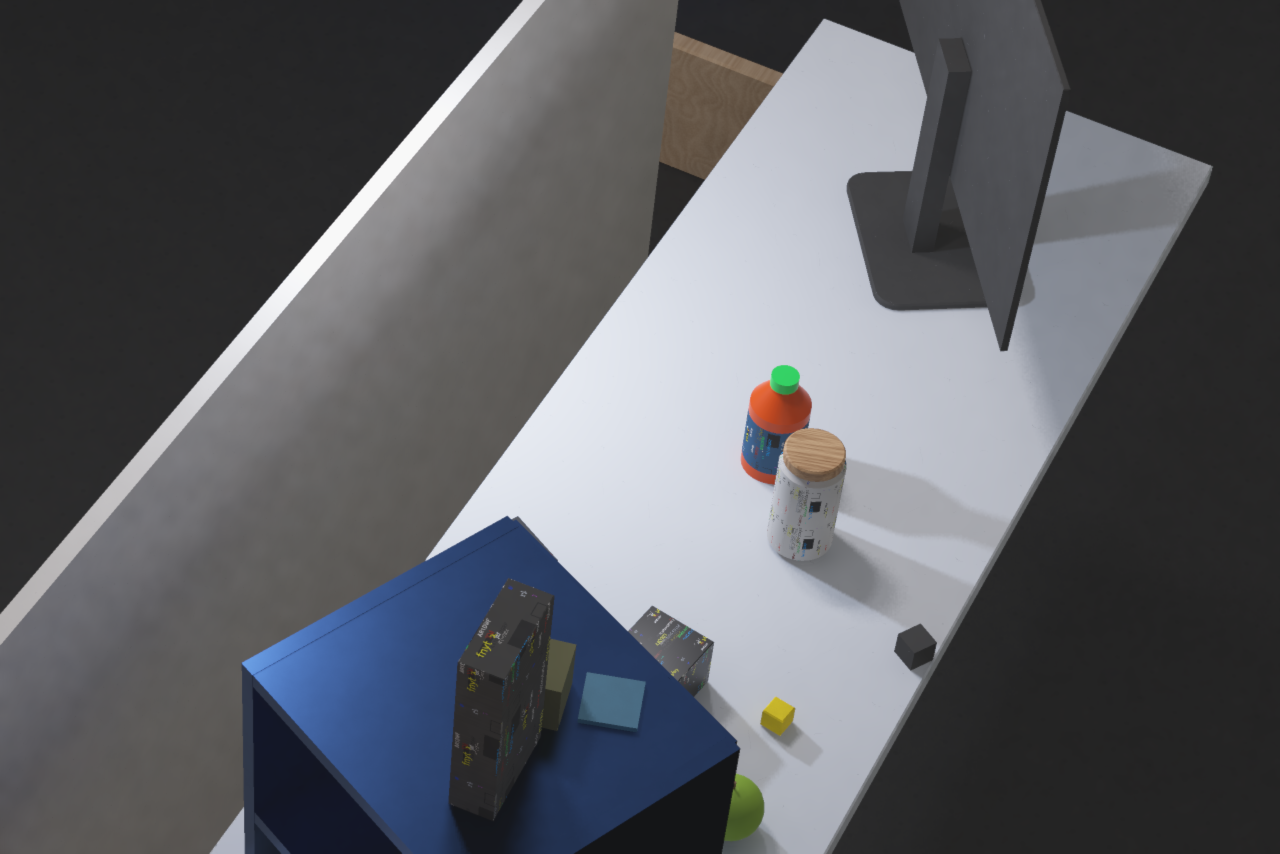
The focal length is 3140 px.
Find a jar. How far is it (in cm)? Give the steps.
Location: (807, 494)
Opposite edges: (774, 488), (839, 500)
Apparent span = √((839 - 774)² + (500 - 488)²) = 66 px
True span ≈ 6.7 cm
Distance from the camera = focal length · true span / apparent span = 3140 · 6.7 / 66 = 318.8 cm
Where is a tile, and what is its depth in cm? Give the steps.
Location: (611, 702)
Opposite edges: (582, 697), (640, 707)
Apparent span = √((640 - 582)² + (707 - 697)²) = 59 px
True span ≈ 4.9 cm
Distance from the camera = focal length · true span / apparent span = 3140 · 4.9 / 59 = 260.8 cm
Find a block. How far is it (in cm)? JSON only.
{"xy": [915, 647], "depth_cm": 315.0}
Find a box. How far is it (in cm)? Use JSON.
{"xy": [500, 698], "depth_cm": 239.4}
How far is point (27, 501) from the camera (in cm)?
442.3
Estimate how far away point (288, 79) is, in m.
5.070
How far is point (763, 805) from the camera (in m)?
2.986
